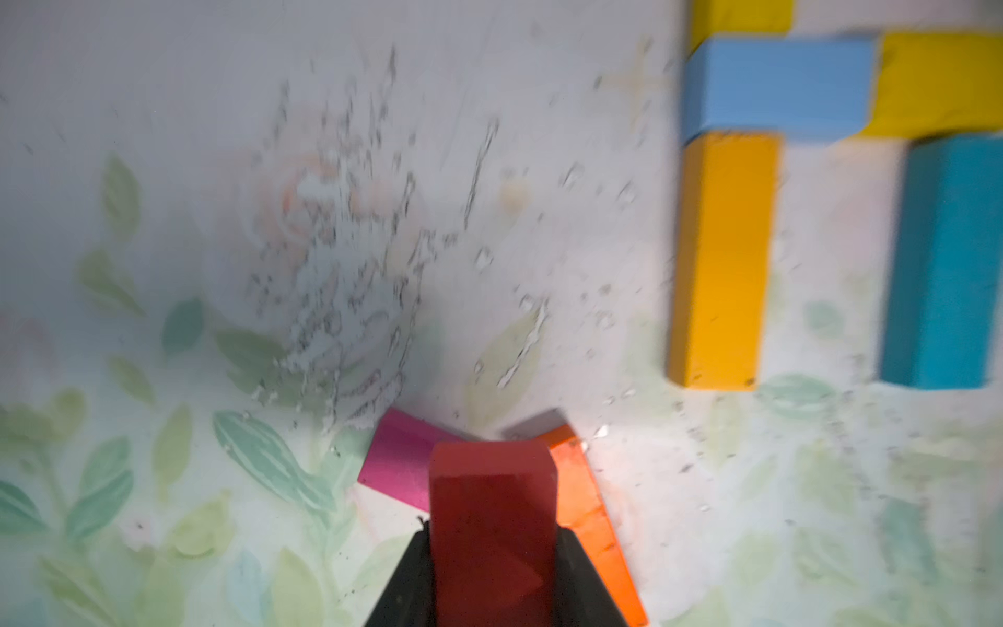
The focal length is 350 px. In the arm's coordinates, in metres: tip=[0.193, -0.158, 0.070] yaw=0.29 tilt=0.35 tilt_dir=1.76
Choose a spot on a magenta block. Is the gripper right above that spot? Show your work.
Magenta block: at (395, 466)
Spot straight below the gripper: (492, 532)
Offset right in the image ≈ -0.040 m
Offset up in the image ≈ -0.010 m, ignoring height (the point only appears above the landing spot because of the viewpoint)
Image right, in the arm's axes = (cos(yaw), sin(yaw)) = (cos(0.29), sin(0.29)) = (0.958, 0.286)
Image up, in the arm's axes = (-sin(yaw), cos(yaw)) = (-0.286, 0.958)
Move = offset right · image right + offset up · image up = -0.040 · (0.958, 0.286) + (-0.010) · (-0.286, 0.958) = (-0.035, -0.021) m
Target = tip + move = (0.193, -0.158) + (-0.035, -0.021) = (0.158, -0.179) m
Length of the move = √((-0.035)² + (-0.021)²) = 0.041 m
Lined up (within 0.02 m)? 0.041 ≥ 0.02, so no
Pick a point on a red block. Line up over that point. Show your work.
Red block: at (492, 482)
Spot straight below the gripper: (492, 532)
Offset right in the image ≈ 0.000 m
Offset up in the image ≈ 0.024 m
Image right, in the arm's axes = (cos(yaw), sin(yaw)) = (cos(0.29), sin(0.29)) = (0.958, 0.286)
Image up, in the arm's axes = (-sin(yaw), cos(yaw)) = (-0.286, 0.958)
Move = offset right · image right + offset up · image up = 0.000 · (0.958, 0.286) + 0.024 · (-0.286, 0.958) = (-0.007, 0.023) m
Target = tip + move = (0.193, -0.158) + (-0.007, 0.023) = (0.186, -0.135) m
Length of the move = √((-0.007)² + 0.023²) = 0.024 m
Already lined up (within 0.02 m)? 0.024 ≥ 0.02, so no
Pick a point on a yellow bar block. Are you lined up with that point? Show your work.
Yellow bar block: at (757, 24)
Spot straight below the gripper: (492, 532)
Offset right in the image ≈ 0.094 m
Offset up in the image ≈ 0.145 m
Image right, in the arm's axes = (cos(yaw), sin(yaw)) = (cos(0.29), sin(0.29)) = (0.958, 0.286)
Image up, in the arm's axes = (-sin(yaw), cos(yaw)) = (-0.286, 0.958)
Move = offset right · image right + offset up · image up = 0.094 · (0.958, 0.286) + 0.145 · (-0.286, 0.958) = (0.049, 0.166) m
Target = tip + move = (0.193, -0.158) + (0.049, 0.166) = (0.242, 0.008) m
Length of the move = √(0.049² + 0.166²) = 0.173 m
Lined up (within 0.02 m)? 0.173 ≥ 0.02, so no
